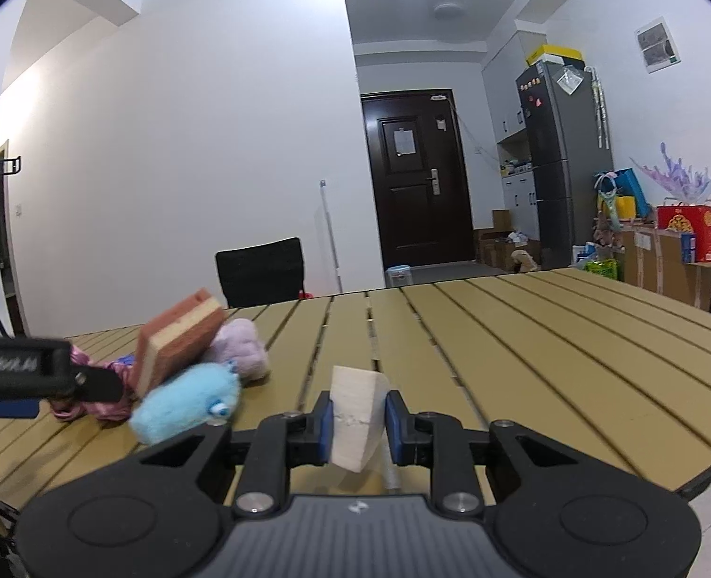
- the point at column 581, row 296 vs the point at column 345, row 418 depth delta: 0.290m
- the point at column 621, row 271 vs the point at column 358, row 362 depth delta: 1.603m
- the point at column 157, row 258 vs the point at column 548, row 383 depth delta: 1.608m
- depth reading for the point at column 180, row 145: 1.716m
